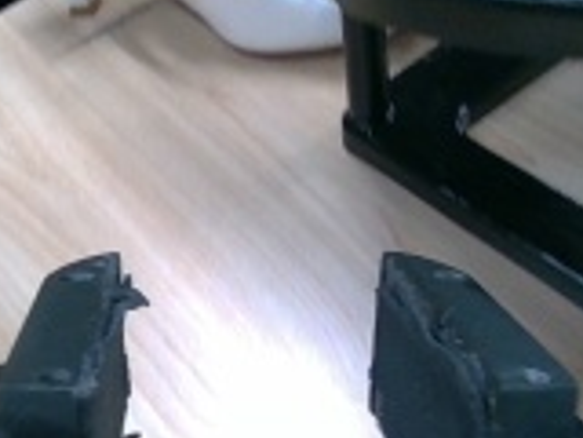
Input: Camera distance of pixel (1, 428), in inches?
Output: 2.7 in
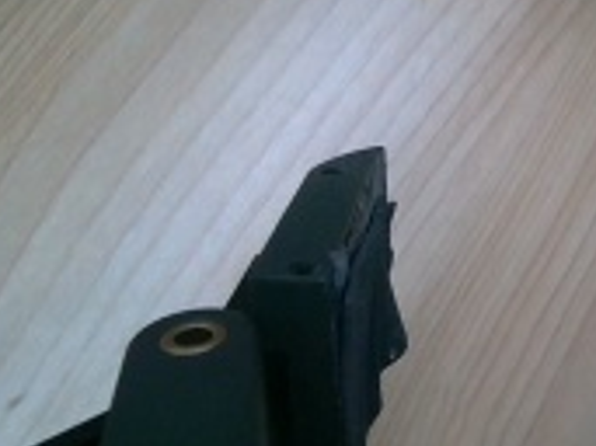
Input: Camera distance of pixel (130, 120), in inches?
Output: 6.6 in
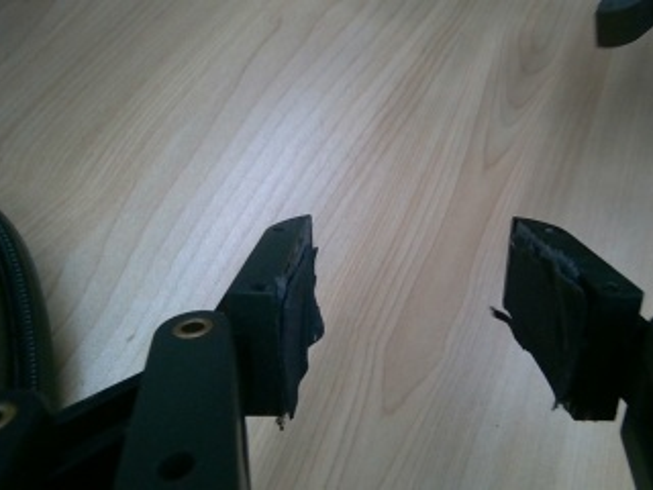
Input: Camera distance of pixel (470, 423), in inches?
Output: 6.7 in
